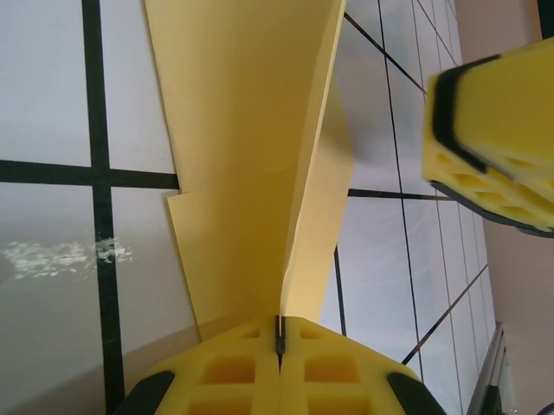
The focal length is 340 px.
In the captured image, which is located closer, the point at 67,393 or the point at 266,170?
the point at 67,393

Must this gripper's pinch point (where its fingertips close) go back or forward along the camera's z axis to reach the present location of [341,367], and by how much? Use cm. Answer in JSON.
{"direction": "back", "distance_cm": 2.3}

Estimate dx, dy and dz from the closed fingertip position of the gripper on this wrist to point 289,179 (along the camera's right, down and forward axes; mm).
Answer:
(3, -43, 12)

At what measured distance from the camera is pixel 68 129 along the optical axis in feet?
0.225

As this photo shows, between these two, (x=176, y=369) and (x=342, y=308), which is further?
(x=342, y=308)

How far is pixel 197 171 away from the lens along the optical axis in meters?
0.094

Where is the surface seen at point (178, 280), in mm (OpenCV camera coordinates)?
(-24, 18, 85)

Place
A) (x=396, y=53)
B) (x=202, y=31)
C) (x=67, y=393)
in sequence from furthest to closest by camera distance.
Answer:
(x=396, y=53) → (x=202, y=31) → (x=67, y=393)

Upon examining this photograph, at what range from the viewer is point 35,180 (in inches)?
2.48

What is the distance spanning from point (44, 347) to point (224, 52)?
85mm

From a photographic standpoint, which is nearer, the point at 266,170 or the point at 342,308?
the point at 266,170

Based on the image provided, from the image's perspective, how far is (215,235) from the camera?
9.4cm

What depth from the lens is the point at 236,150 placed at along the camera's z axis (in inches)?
3.94

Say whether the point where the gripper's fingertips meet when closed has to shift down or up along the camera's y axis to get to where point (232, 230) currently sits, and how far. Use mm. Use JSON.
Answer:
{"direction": "up", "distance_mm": 28}

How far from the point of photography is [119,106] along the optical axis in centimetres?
7.8

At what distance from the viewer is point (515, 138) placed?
6.5 centimetres

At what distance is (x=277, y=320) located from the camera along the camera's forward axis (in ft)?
0.285

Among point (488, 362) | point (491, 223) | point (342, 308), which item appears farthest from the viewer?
point (491, 223)

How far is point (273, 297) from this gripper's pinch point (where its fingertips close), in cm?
1.1

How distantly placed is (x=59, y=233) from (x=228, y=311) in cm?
4.7

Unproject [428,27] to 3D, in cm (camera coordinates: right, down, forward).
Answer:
(16.5, -19.7, 36.6)

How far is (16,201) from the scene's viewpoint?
6.0cm

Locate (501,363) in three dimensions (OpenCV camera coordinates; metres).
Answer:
(0.347, 0.236, 0.519)

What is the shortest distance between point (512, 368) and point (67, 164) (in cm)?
74.3

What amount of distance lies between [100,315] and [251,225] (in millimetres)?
45

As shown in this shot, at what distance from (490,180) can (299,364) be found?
0.219 feet

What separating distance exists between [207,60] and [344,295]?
0.361ft
